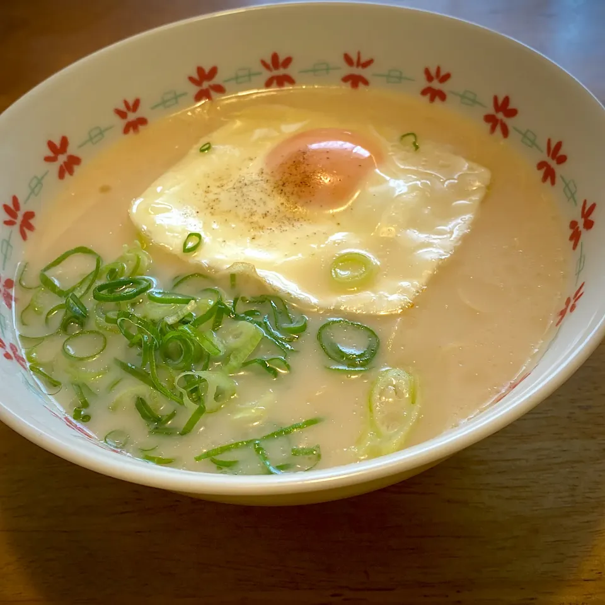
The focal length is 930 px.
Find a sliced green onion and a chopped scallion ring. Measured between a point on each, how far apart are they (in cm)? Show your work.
Sliced green onion: at (263, 438), depth ≈ 22.3 cm
Chopped scallion ring: at (341, 346), depth ≈ 24.1 cm
Offset in the image plane ≈ 2.9 cm
Depth offset = 24.1 − 22.3 = 1.8 cm
Distance = √(offset in the image plane² + depth offset²) = √(2.9² + 1.8²) = 3.4 cm
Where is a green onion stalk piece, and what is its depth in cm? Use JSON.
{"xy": [389, 413], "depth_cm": 22.5}
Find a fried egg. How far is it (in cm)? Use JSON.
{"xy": [316, 205], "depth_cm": 27.4}
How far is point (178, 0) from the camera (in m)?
0.376
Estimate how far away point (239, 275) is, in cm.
25.7
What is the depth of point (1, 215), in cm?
26.4
